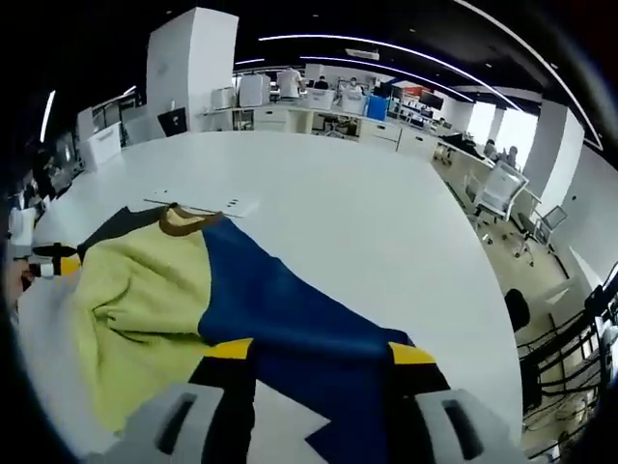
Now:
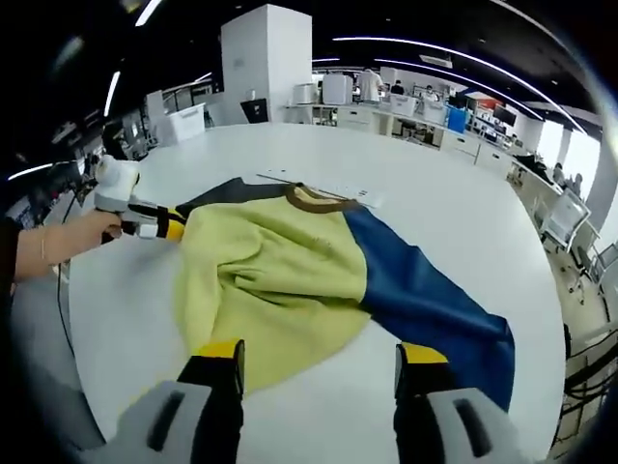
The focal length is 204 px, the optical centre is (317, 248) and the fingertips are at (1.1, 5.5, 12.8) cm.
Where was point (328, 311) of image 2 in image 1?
[174, 347]
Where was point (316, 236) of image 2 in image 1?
[169, 264]
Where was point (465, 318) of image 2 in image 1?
[336, 342]
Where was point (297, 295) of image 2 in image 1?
[150, 333]
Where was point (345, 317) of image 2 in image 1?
[187, 353]
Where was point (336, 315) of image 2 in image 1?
[180, 352]
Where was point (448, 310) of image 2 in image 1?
[307, 334]
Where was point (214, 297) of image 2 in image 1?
[94, 340]
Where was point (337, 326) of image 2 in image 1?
[181, 364]
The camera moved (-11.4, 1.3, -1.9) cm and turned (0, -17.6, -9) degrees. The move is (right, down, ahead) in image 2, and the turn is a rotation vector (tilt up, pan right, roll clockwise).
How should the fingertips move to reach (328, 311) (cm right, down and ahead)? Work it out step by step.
Match in image 1: (174, 347)
Lens distortion: too large to triangulate
Estimated depth ≈ 20.1 cm
Right of the camera ≈ 1.2 cm
Down from the camera ≈ 6.4 cm
Offset = (right, down, depth) − fingertips = (1.2, 6.4, 20.1) − (1.1, 5.5, 12.8) = (0.1, 0.9, 7.3) cm
Between the fingers? no
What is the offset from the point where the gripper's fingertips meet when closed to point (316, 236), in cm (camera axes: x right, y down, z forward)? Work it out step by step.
Match in image 1: (169, 264)
Lens distortion: too large to triangulate
Estimated depth ≈ 27.1 cm
Right of the camera = (x − centre x) × depth ÷ focal length = (316 − 317) × 27.1 ÷ 204 = -0.1 cm
Down from the camera = (y − centre y) × depth ÷ focal length = (236 − 248) × 27.1 ÷ 204 = -1.6 cm
Offset = (right, down, depth) − fingertips = (-0.1, -1.6, 27.1) − (1.1, 5.5, 12.8) = (-1.2, -7.1, 14.3) cm
Between the fingers? no
